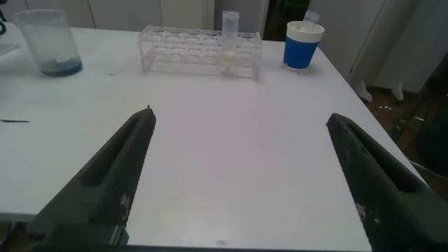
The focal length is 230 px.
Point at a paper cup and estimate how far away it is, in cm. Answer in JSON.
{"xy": [304, 32], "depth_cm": 45.4}
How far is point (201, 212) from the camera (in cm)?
24.1
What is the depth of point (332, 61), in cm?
155.8
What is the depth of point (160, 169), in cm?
28.2
